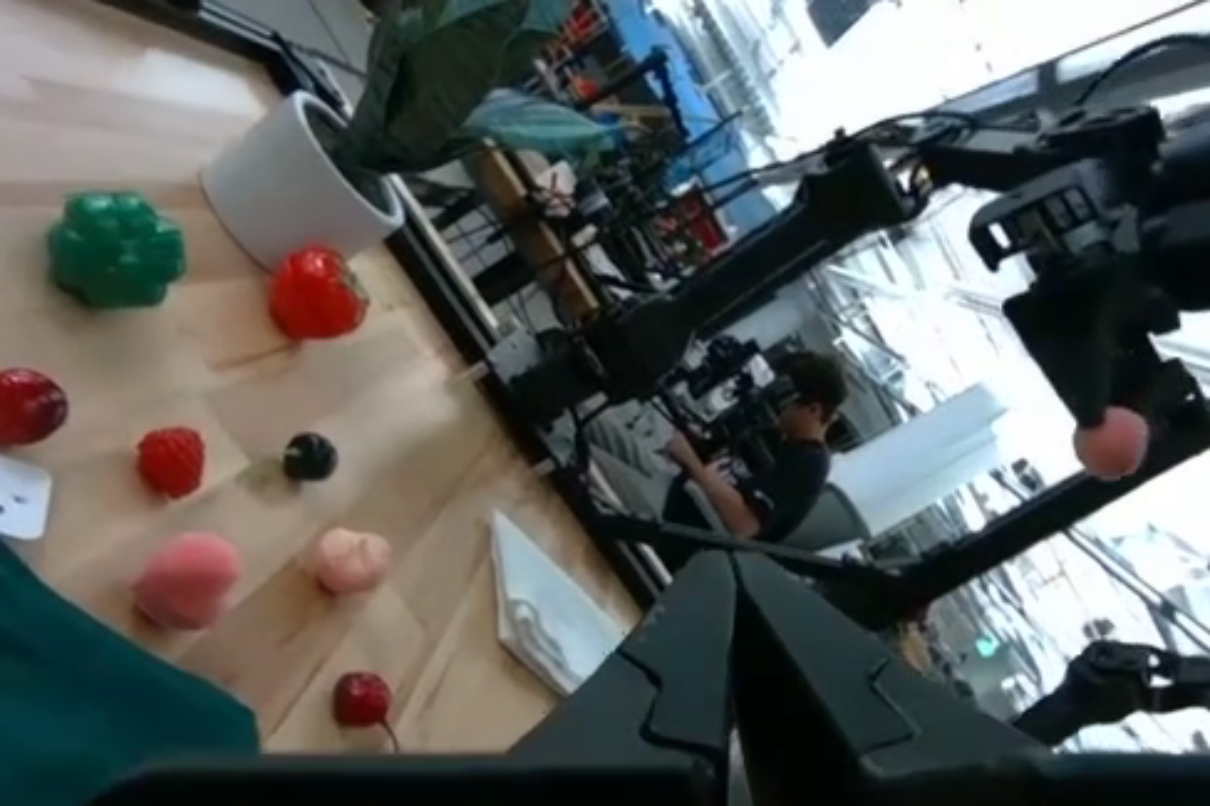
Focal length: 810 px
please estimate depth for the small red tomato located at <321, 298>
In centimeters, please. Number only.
45.7

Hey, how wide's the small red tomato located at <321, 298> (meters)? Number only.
0.050

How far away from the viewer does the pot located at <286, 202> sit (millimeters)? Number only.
468

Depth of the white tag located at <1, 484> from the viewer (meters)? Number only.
0.249

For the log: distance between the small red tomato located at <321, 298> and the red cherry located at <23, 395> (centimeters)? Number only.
21.2

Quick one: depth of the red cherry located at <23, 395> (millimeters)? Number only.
257

